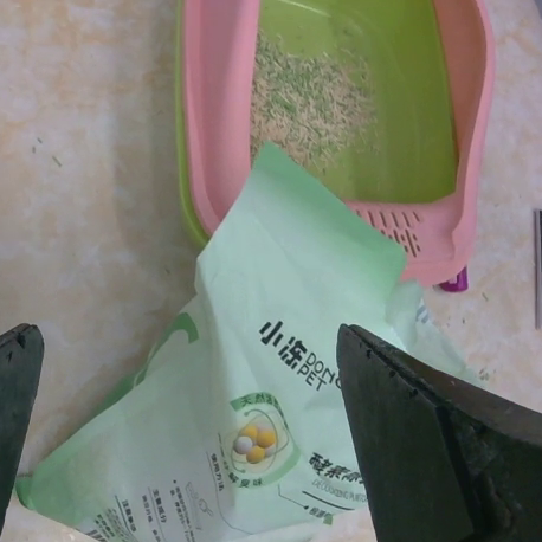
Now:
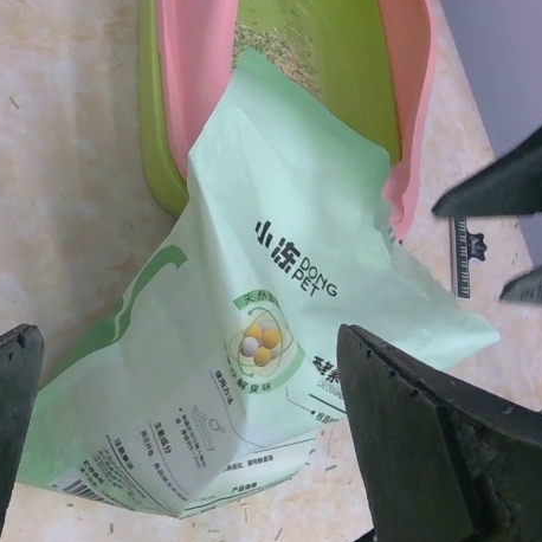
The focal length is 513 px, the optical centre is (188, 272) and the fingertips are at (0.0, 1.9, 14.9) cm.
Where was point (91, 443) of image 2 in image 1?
[103, 500]
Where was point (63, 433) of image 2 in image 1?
[80, 487]
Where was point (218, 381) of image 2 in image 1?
[212, 464]
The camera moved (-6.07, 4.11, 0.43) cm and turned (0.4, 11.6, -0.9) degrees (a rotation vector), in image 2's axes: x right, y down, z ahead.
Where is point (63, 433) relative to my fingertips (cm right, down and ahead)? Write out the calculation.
Match in image 1: (80, 487)
Lens distortion: small
Without the rotation = (80, 487) rotated by (-0.4, -11.6, 0.9) degrees = (-39, 503)
Disparity in x = -39 - 63 = -102 px
Pixels from centre = -39 - 188 = -227 px
Depth = (focal length * move right - pixels from centre * move ahead) / disparity = (513 * (-6.07) - (-227) * 0.43) / (-102) = (-3113.91 - (-97.61)) / (-102) = -3016.3 / (-102) = 29.6 cm
Right of the camera = (x - centre x) * depth / focal length = (63 - 188) * 29.6 / 513 = -7.2 cm
Down from the camera = (y - centre y) * depth / focal length = (433 - 272) * 29.6 / 513 = 9.3 cm
Offset = (right, down, depth) - fingertips = (-7.2, 9.3, 29.6) - (0.0, 1.9, 14.9) = (-7.2, 7.4, 14.7) cm
Would closing now pinch that exact spot? no
